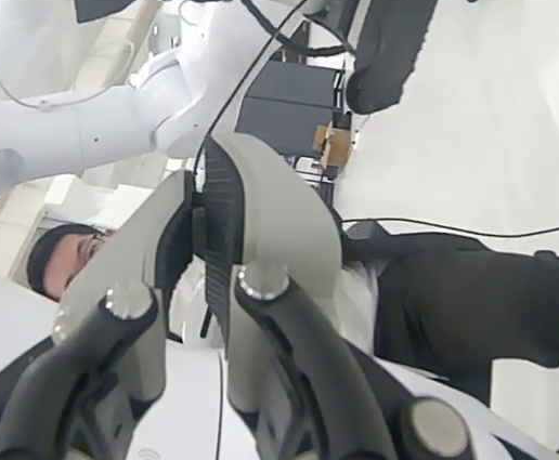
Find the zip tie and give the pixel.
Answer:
[243,79]

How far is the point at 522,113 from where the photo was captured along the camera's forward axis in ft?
6.413

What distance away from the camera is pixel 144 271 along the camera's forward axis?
0.092m

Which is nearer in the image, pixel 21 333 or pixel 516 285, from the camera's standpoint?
pixel 21 333

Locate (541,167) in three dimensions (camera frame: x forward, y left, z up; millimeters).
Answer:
(1801, -865, 236)

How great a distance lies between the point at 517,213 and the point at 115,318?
2.036 m

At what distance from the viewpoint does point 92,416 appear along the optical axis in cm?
7.6

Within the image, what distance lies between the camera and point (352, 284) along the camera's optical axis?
1052mm

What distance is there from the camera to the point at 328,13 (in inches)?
8.34

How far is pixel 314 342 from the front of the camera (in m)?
0.080

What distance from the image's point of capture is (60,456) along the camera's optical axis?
0.214ft

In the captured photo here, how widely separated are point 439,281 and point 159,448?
698mm

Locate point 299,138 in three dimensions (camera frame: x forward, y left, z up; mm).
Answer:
(4551, -146, 897)

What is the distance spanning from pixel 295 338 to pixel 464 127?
2.606 m

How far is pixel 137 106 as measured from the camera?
0.472 m

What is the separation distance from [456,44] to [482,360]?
2.217 meters
